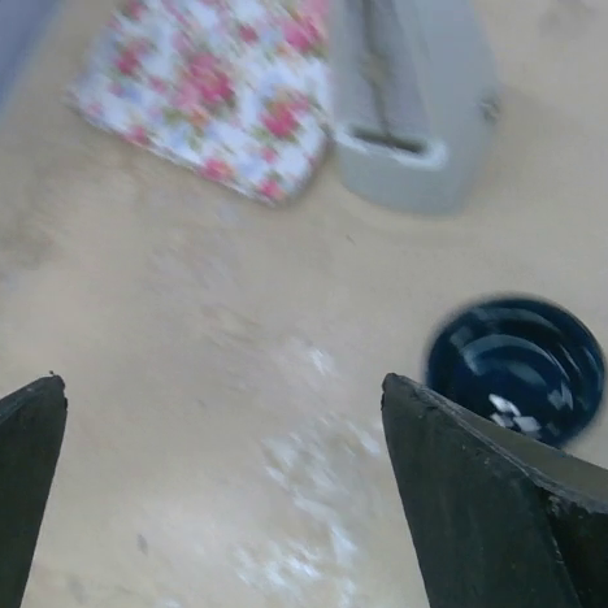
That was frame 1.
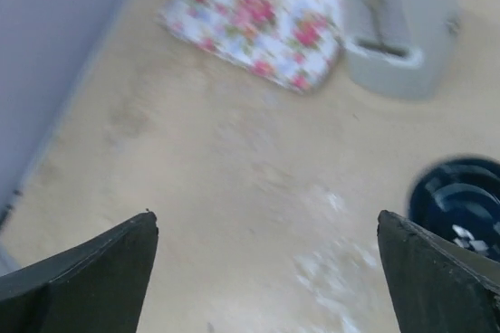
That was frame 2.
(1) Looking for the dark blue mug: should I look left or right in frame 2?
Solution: right
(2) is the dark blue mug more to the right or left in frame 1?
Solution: right
